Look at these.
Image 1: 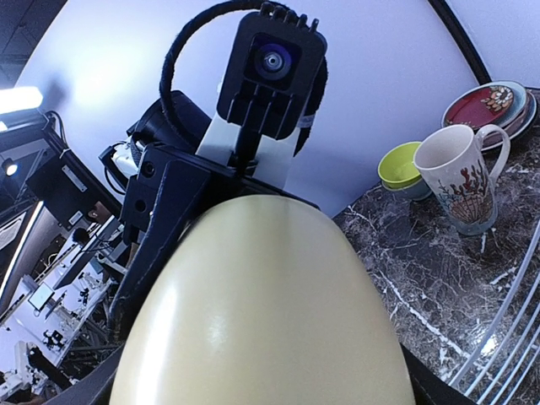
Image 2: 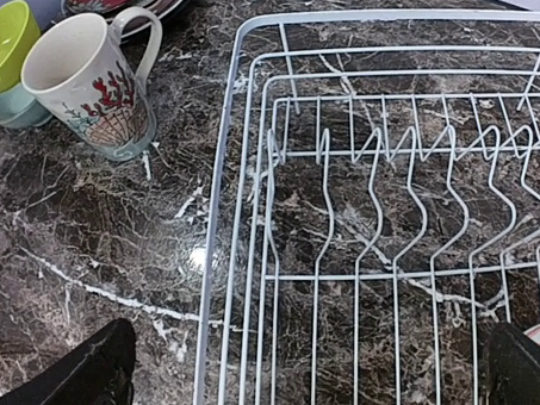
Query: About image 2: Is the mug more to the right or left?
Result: left
